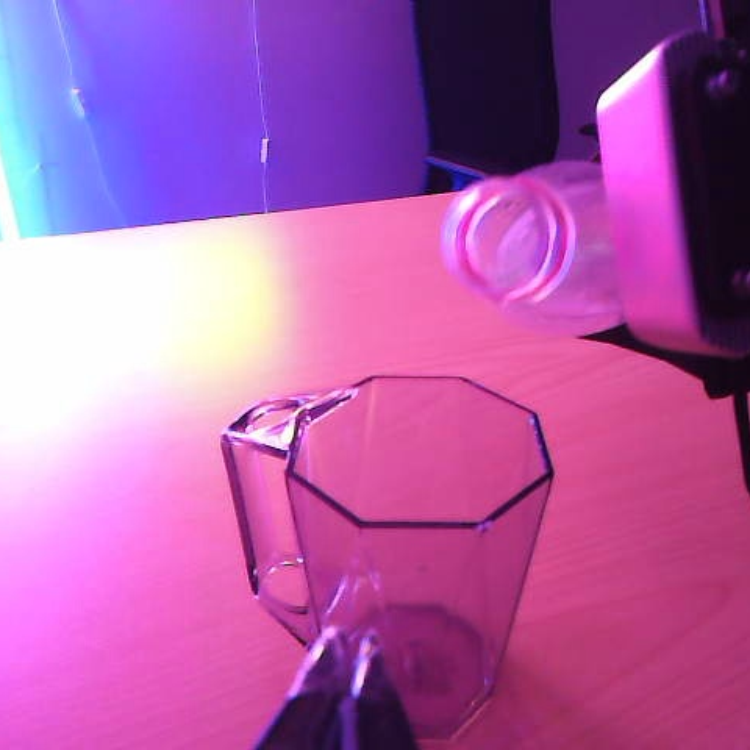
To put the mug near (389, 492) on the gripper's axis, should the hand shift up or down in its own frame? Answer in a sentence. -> It's down in the gripper's frame.
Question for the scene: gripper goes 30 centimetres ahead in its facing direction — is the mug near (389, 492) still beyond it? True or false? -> False
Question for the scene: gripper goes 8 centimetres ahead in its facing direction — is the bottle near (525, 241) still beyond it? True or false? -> True
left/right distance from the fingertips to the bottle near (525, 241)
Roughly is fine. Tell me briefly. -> 4 centimetres to the right, approximately.
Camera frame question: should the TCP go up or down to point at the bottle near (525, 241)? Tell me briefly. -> Up in the wrist-cam view.
